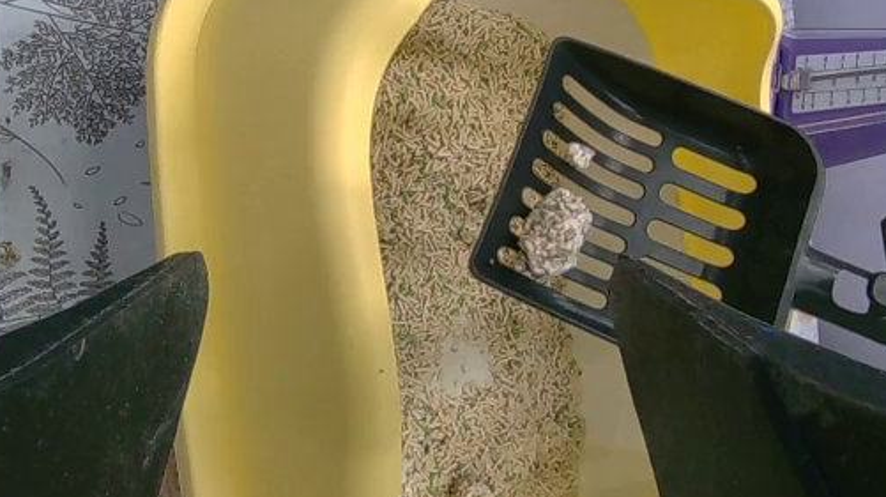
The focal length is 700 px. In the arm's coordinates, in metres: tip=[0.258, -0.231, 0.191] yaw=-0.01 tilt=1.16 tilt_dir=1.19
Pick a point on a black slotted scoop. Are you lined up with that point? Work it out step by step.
Black slotted scoop: pixel (699, 184)
Spot straight below the gripper: (334, 276)
Error right in the picture ≈ 0.154 m
Error up in the picture ≈ 0.039 m
Picture right, in the arm's axes = (cos(yaw), sin(yaw)) = (cos(-0.01), sin(-0.01)) = (1.000, -0.010)
Picture up, in the arm's axes = (-sin(yaw), cos(yaw)) = (0.010, 1.000)
Move = error right × picture right + error up × picture up = 0.154 × (1.000, -0.010) + 0.039 × (0.010, 1.000) = (0.154, 0.037) m
Goal = tip + move = (0.258, -0.231) + (0.154, 0.037) = (0.412, -0.194) m
Distance to move = √(0.154² + 0.037²) = 0.158 m
Lined up (within 0.02 m)? 0.158 ≥ 0.02, so no
